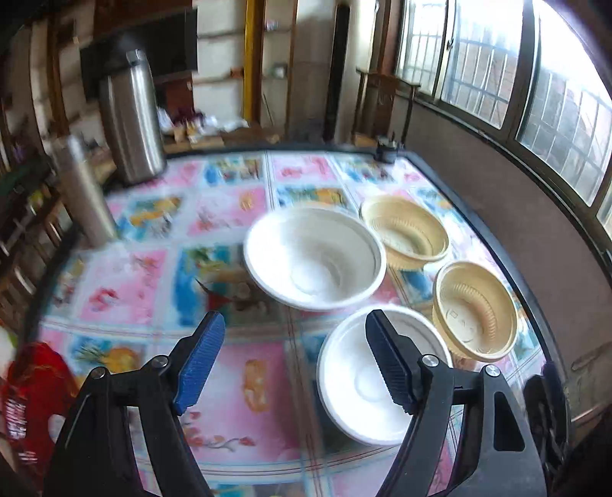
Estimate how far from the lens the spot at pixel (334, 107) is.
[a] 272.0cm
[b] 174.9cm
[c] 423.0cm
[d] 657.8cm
b
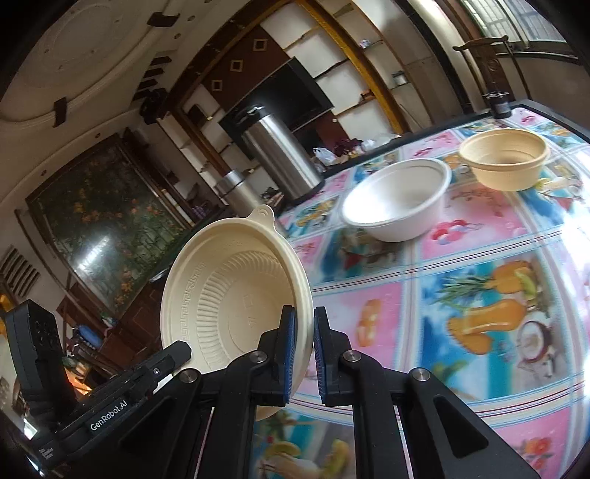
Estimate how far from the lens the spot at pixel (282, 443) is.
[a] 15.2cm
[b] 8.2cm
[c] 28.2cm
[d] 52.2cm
a
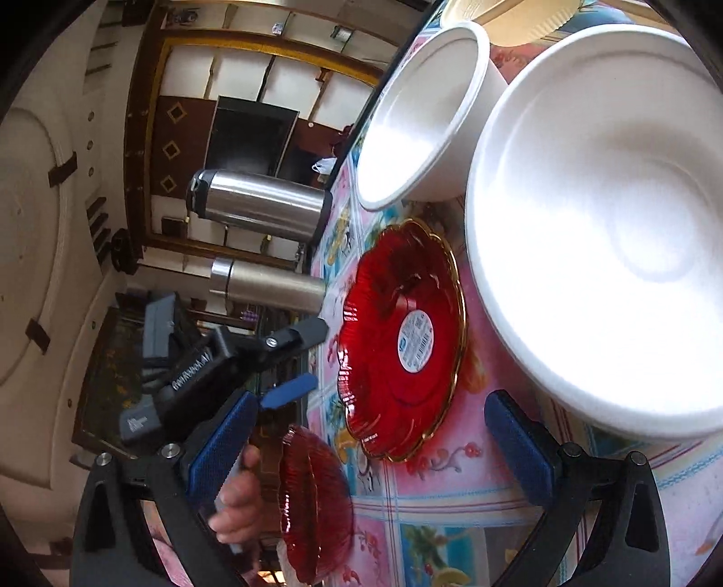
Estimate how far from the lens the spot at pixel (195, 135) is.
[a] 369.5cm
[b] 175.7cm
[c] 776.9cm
b
